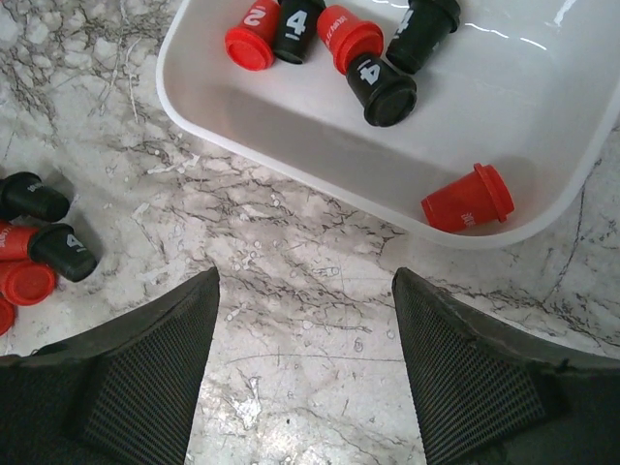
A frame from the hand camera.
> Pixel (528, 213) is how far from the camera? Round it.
Around 18 cm
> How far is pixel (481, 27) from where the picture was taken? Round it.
Around 24 cm
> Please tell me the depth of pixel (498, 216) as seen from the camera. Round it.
Around 20 cm
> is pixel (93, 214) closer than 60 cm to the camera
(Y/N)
Y
